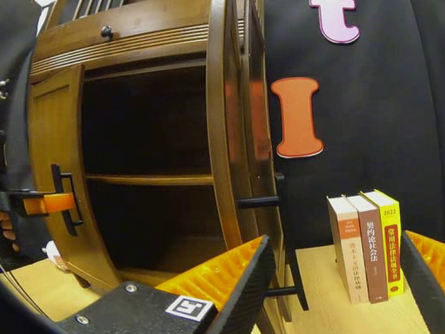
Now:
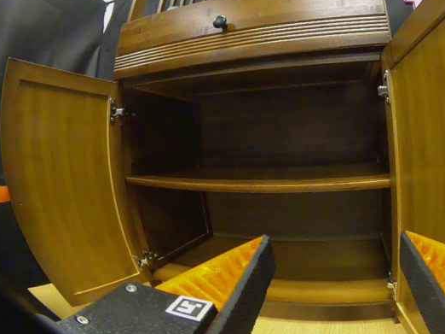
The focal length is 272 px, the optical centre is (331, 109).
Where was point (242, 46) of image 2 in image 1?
[120, 54]
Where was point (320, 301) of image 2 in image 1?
hidden
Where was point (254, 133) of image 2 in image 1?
[155, 136]
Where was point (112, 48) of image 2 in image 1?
[42, 53]
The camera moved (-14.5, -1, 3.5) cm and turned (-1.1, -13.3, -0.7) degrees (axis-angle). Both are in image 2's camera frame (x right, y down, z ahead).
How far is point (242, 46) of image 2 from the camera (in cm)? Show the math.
In image 1: (120, 54)
Lens distortion: too large to triangulate
Estimated depth: about 43.4 cm
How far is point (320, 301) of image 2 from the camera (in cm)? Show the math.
In image 1: hidden, so can't triangulate
Estimated depth: about 42.8 cm
